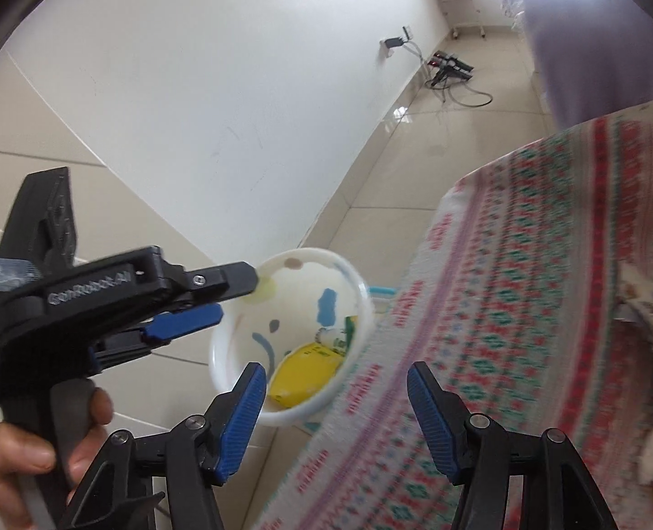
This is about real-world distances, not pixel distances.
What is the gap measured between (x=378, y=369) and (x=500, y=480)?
144mm

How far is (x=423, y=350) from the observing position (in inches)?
6.83

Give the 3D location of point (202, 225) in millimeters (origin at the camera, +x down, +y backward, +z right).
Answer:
(-85, -541, -260)

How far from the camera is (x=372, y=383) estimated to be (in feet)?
0.587

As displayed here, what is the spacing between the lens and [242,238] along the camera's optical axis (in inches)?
24.69

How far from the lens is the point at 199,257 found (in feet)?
1.439

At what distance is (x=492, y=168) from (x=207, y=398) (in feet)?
1.803

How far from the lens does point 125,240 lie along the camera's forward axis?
32.9 cm

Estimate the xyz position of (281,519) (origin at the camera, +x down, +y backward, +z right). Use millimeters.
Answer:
(191, -144, -37)

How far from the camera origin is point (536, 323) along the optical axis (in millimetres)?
139

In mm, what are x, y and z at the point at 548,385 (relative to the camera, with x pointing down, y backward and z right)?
(68, -113, 130)

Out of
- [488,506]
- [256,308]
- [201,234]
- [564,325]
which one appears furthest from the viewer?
[201,234]

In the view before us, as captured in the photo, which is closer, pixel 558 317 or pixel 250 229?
pixel 558 317

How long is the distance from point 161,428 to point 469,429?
506 mm

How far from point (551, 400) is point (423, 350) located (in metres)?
0.094

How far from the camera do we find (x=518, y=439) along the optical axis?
5.7cm

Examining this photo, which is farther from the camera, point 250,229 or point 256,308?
point 250,229

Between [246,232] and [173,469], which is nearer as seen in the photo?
[173,469]

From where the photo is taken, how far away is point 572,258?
0.468ft

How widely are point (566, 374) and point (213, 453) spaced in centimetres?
18.1

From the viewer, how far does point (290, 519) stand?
0.465ft

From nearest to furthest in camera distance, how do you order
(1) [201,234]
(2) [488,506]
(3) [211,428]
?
(2) [488,506] → (3) [211,428] → (1) [201,234]

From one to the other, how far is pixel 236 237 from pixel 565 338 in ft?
2.018
